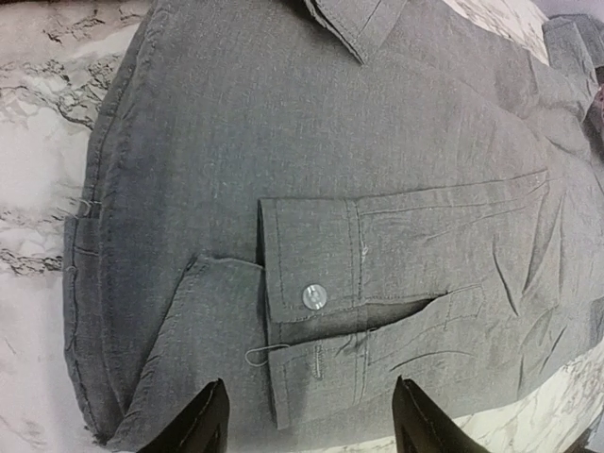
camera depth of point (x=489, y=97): 0.222 m
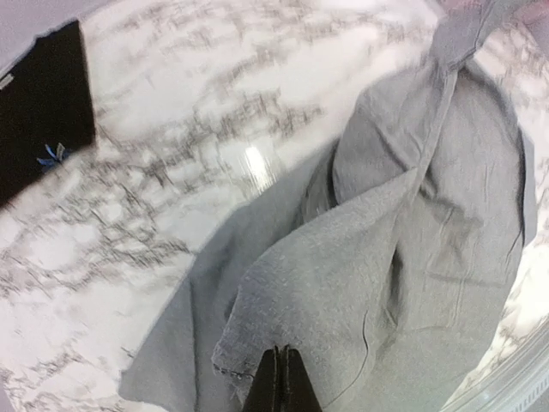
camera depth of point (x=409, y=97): 0.295 m
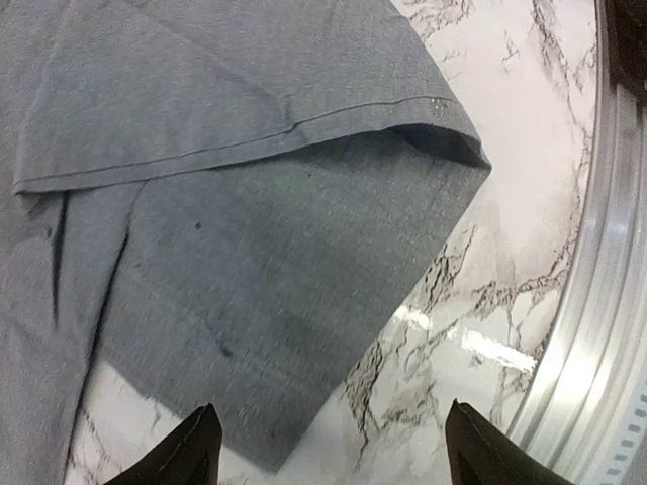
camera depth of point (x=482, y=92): 0.152 m
